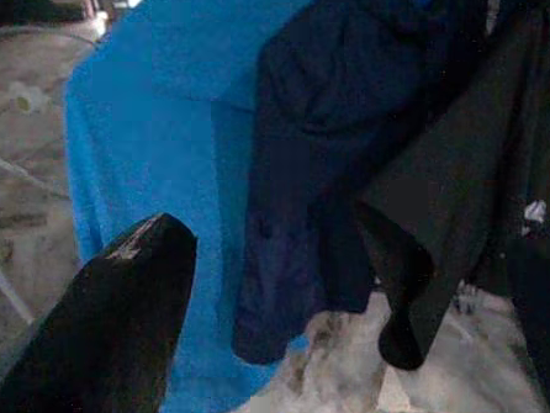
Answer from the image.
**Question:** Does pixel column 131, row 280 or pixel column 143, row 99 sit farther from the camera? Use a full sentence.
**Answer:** In this photo, of pixel column 131, row 280 and pixel column 143, row 99, the more distant one is pixel column 143, row 99.

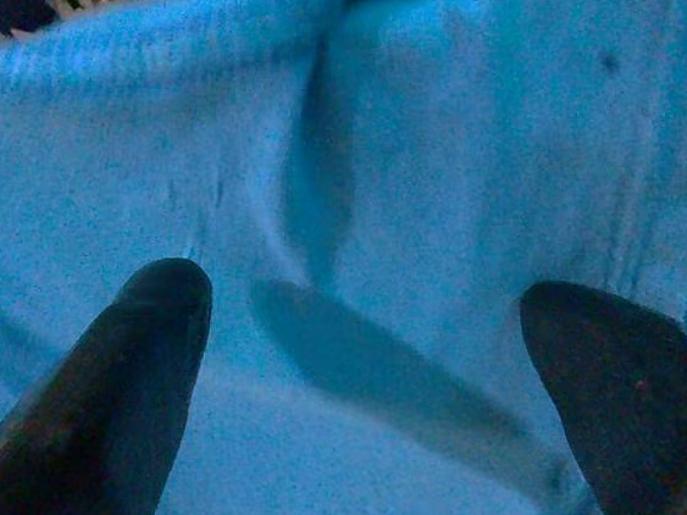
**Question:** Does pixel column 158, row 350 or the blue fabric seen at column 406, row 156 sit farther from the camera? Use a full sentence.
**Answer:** In this photo, of pixel column 158, row 350 and the blue fabric seen at column 406, row 156, the more distant one is the blue fabric seen at column 406, row 156.

